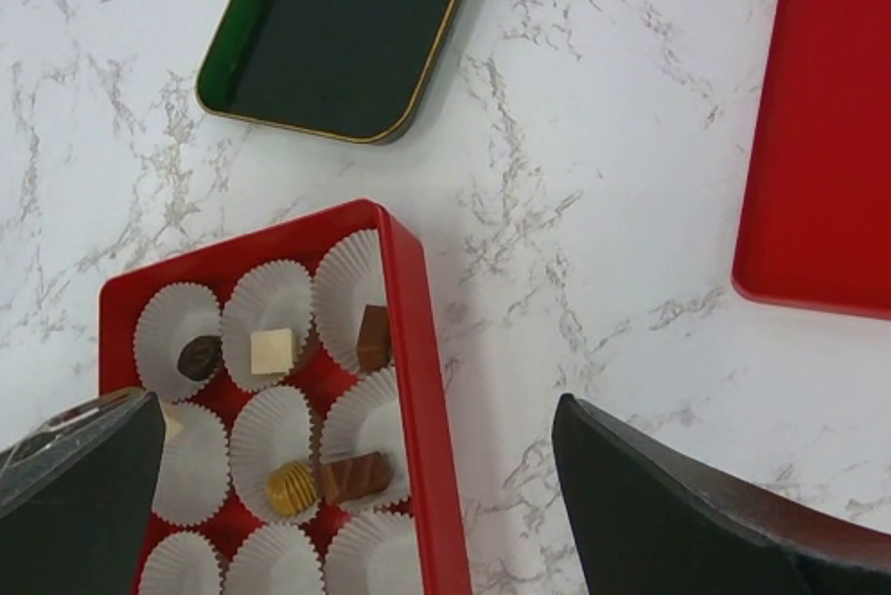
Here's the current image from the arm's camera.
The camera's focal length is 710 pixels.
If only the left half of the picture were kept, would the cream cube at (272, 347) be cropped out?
No
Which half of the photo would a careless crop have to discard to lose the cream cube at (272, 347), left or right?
Left
